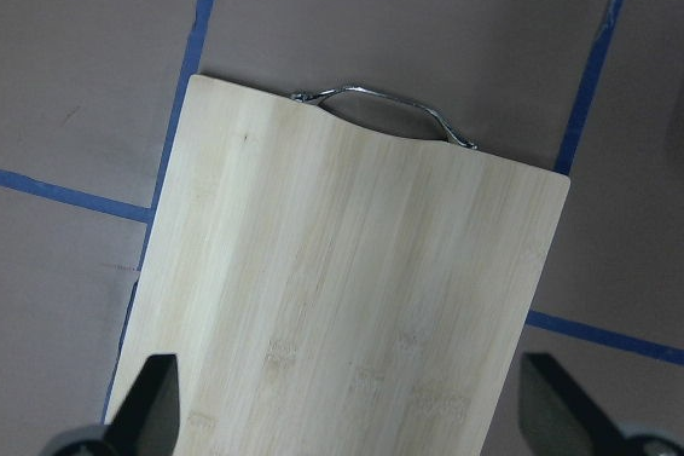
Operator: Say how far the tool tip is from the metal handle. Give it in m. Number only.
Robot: 0.22
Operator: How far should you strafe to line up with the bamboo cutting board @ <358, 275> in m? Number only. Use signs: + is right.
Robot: 0.02
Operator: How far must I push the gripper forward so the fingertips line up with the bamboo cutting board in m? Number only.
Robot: 0.19
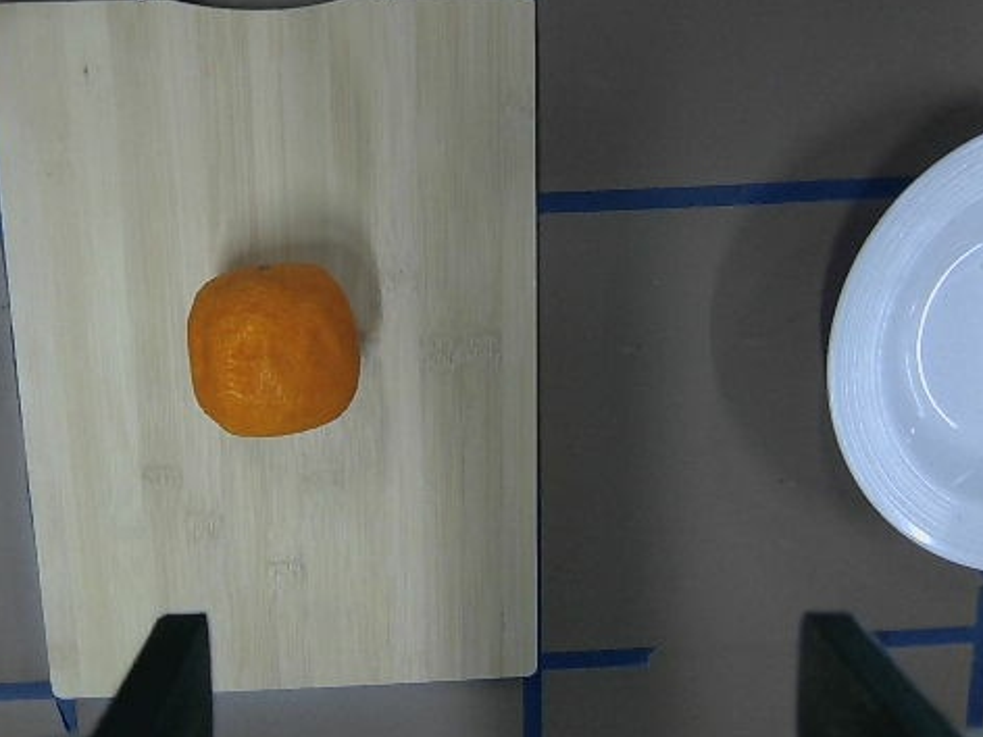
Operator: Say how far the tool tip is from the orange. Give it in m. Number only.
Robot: 0.23
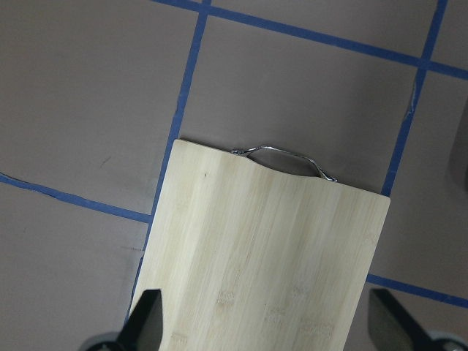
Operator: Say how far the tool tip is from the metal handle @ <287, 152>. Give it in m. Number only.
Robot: 0.23
